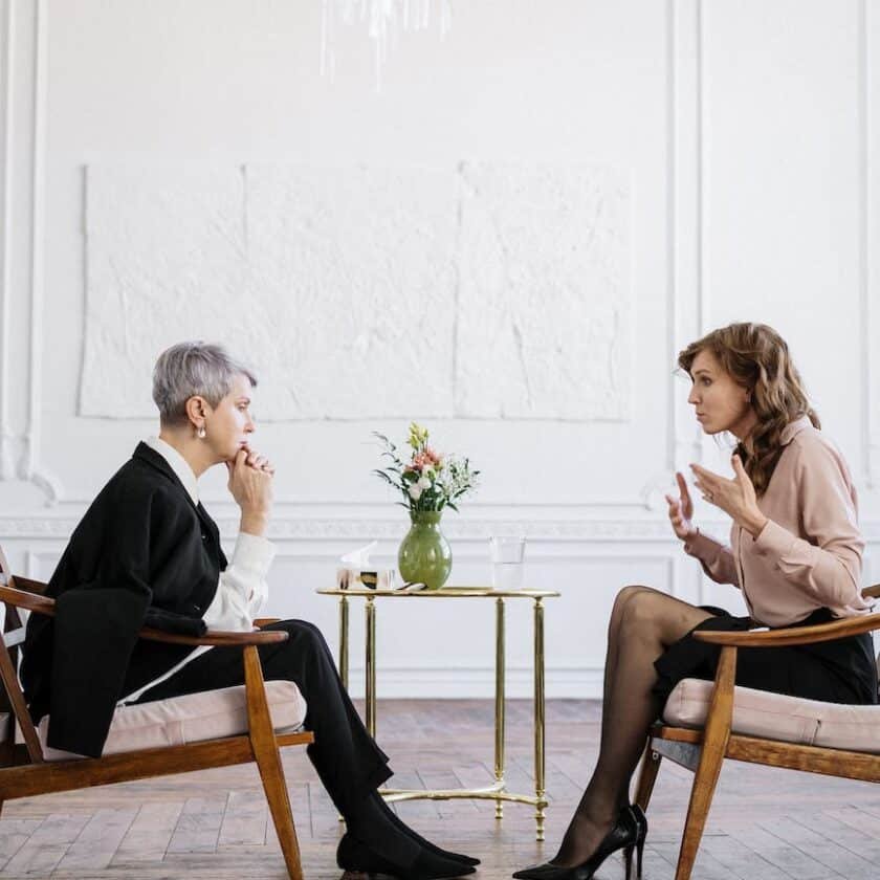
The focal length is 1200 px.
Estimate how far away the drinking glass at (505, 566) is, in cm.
319.5
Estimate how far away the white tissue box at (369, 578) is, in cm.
316.8
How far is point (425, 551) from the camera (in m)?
3.209
